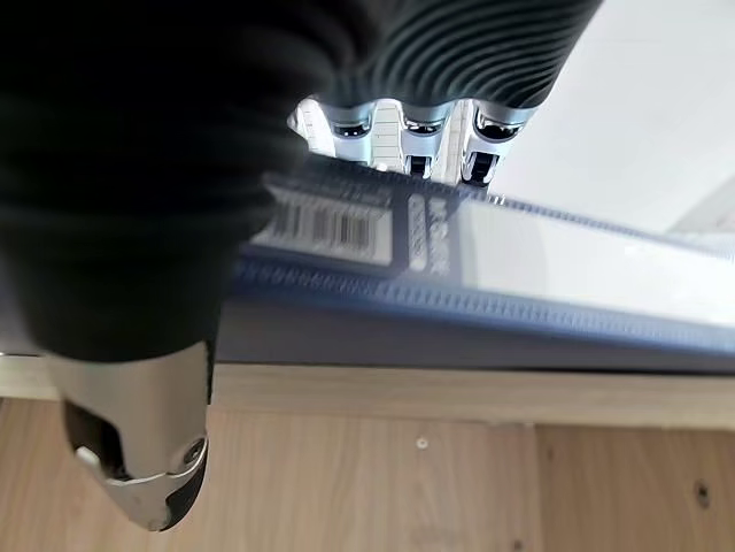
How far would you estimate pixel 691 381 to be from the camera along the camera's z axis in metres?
0.12

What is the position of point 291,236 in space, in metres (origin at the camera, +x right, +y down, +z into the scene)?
(-0.014, -0.014, 0.090)

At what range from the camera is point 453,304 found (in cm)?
10.0

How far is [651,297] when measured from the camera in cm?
11.5

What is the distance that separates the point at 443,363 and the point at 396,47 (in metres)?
0.09

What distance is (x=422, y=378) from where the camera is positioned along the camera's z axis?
0.385ft

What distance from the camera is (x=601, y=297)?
4.36 inches

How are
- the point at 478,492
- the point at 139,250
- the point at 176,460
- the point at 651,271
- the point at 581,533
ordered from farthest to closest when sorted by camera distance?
1. the point at 478,492
2. the point at 581,533
3. the point at 651,271
4. the point at 176,460
5. the point at 139,250

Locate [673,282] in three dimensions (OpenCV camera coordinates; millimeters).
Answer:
(111, -4, 123)

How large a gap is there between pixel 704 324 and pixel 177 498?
0.16 m

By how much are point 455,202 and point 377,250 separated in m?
0.04

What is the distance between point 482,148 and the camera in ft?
0.46

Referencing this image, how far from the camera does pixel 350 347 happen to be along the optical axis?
10.1 cm

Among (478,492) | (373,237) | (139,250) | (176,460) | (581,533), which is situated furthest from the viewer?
(478,492)

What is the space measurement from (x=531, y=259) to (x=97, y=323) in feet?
0.38

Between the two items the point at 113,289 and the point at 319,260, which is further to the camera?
the point at 319,260

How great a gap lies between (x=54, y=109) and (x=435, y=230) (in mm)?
96

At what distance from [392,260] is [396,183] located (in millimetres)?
40

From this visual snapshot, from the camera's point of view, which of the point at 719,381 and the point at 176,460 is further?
the point at 719,381

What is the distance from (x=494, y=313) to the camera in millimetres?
105

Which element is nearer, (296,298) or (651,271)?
(296,298)

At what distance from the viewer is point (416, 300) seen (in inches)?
3.74

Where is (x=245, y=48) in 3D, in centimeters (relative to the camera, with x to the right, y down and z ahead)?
(-1.2, -2.9, 4.3)
